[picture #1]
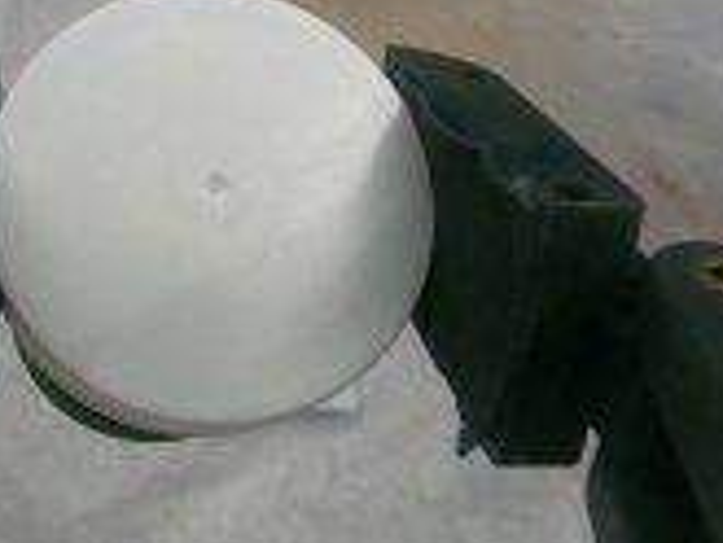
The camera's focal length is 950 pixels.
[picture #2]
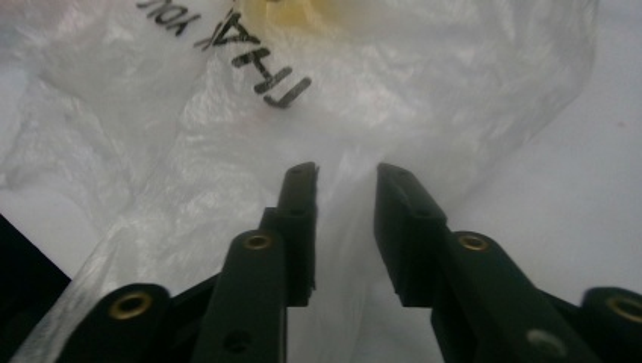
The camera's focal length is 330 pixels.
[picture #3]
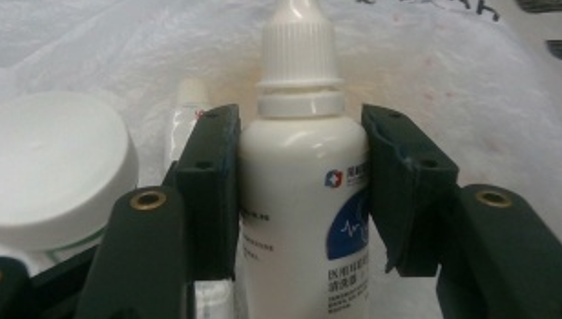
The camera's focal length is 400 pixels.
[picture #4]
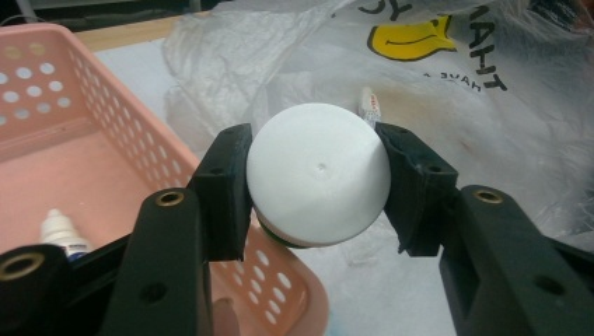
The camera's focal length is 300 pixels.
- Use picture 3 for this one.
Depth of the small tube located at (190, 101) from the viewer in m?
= 0.155
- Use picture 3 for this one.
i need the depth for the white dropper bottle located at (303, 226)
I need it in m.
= 0.094
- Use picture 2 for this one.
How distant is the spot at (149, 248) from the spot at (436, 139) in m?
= 0.157
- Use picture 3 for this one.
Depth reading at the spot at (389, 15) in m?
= 0.224
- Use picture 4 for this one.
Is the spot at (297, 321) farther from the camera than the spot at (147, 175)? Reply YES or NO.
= NO
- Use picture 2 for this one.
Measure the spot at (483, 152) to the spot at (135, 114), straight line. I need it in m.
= 0.209
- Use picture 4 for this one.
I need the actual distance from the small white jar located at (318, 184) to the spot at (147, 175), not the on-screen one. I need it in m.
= 0.174
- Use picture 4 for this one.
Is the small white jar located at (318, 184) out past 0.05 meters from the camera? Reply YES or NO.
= YES
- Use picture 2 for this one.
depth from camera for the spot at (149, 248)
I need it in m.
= 0.164
